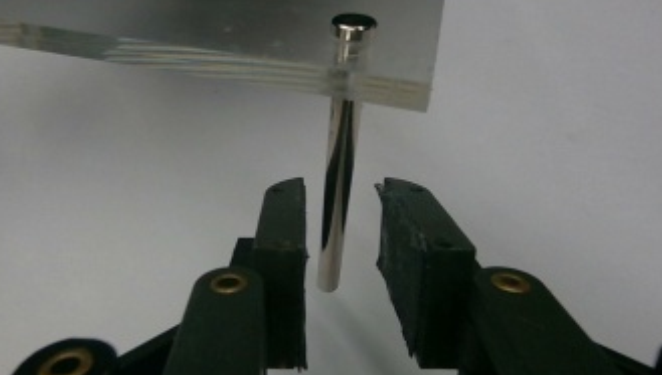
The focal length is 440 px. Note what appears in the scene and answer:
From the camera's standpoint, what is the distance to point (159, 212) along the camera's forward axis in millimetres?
162

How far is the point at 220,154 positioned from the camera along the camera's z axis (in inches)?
7.02

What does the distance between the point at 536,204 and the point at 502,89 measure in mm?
58

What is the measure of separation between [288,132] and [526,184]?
9.2 centimetres

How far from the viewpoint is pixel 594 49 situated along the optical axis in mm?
194

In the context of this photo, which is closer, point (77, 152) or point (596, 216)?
point (596, 216)

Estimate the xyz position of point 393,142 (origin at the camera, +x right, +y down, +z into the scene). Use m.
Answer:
(0.024, -0.018, 0.173)

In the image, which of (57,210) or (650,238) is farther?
(57,210)

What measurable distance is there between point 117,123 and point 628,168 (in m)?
0.206

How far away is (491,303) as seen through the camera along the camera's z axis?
0.219 ft

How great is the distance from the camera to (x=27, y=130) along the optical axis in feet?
0.662

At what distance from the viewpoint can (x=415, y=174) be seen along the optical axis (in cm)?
16.2

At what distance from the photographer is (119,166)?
18.0 cm

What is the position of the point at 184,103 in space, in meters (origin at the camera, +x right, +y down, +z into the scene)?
(-0.069, -0.039, 0.202)

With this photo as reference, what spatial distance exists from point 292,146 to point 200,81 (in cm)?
6.9

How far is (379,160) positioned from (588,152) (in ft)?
0.241

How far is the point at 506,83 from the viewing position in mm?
186

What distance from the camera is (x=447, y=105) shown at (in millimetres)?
182

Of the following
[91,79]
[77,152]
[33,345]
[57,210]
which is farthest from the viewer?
[91,79]

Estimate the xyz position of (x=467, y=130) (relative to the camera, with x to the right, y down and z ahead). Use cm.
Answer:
(5.3, -2.2, 17.3)

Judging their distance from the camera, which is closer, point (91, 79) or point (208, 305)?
point (208, 305)

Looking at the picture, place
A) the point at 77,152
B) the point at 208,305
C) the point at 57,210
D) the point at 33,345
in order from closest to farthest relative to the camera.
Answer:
the point at 208,305 → the point at 33,345 → the point at 57,210 → the point at 77,152

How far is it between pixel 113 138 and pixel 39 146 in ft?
0.121
